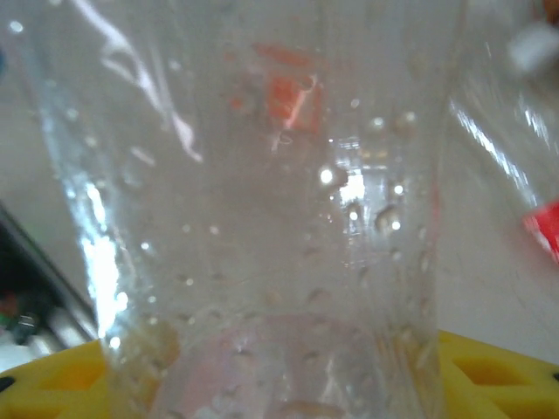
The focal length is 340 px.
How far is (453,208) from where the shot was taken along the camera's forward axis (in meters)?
0.27

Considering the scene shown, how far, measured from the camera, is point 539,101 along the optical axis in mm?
260

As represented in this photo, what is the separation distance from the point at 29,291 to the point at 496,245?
478 millimetres

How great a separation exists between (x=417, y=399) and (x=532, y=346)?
220 millimetres

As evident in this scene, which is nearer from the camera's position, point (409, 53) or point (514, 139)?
point (409, 53)

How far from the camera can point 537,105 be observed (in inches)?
10.22

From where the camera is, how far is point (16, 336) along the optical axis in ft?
1.29

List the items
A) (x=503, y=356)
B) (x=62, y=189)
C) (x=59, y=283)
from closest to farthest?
(x=503, y=356), (x=59, y=283), (x=62, y=189)

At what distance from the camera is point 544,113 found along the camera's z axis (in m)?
0.26

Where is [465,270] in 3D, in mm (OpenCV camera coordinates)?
(142, 45, 255)

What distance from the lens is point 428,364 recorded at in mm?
69

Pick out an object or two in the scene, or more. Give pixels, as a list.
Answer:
- clear bottle [279,219]

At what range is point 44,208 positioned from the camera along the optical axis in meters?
0.42

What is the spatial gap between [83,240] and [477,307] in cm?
39.6

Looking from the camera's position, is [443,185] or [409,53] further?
[443,185]

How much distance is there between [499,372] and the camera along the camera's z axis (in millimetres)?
68

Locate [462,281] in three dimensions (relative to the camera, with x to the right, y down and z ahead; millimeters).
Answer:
(139, 53, 254)

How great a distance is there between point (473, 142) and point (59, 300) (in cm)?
44.6
